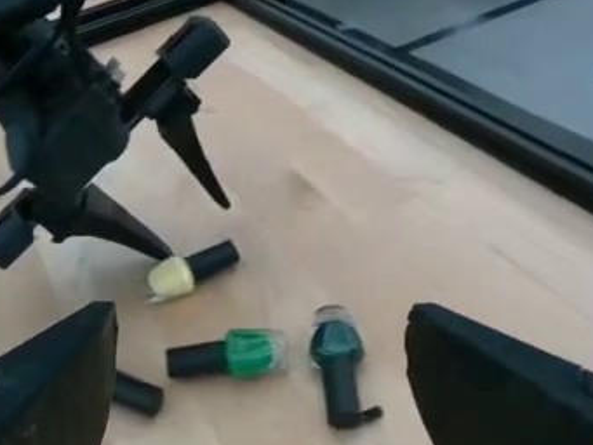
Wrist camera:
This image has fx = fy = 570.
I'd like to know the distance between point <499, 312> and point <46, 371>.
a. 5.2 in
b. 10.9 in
b. 10.9 in
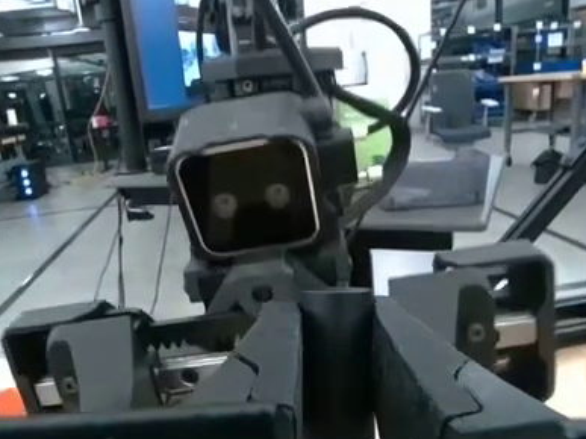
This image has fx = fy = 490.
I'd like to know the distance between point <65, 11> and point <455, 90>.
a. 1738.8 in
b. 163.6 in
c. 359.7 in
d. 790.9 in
b. 163.6 in
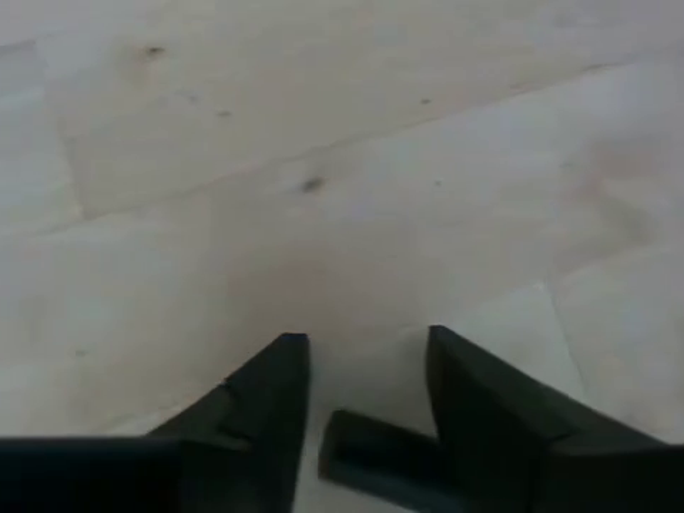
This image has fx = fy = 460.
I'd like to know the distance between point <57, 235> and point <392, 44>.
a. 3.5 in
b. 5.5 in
a. 3.5 in
